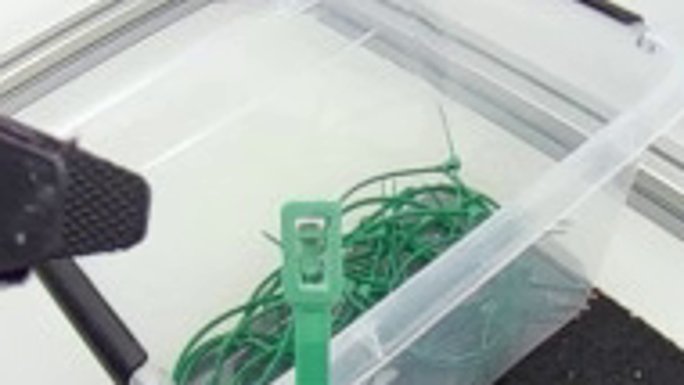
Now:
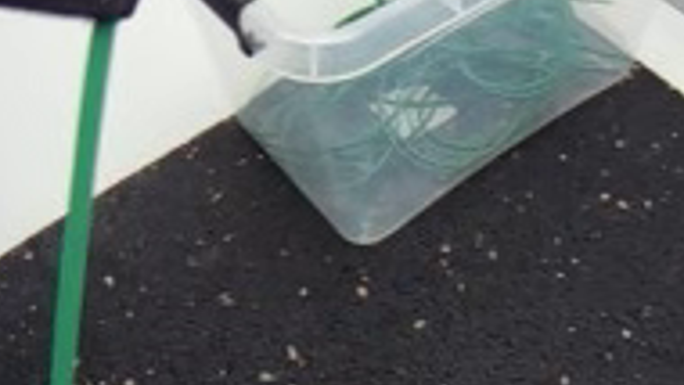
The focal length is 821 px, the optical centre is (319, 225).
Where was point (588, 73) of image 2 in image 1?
[542, 314]
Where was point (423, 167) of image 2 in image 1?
out of view
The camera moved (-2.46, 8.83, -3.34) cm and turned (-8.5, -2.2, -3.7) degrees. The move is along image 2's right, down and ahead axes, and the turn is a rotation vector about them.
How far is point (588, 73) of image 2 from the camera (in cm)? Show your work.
In image 1: (542, 314)
Lens distortion: too large to triangulate
Estimated depth ~ 46.6 cm
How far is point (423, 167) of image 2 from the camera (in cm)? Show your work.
In image 1: out of view, so can't triangulate
Estimated depth ~ 42.2 cm
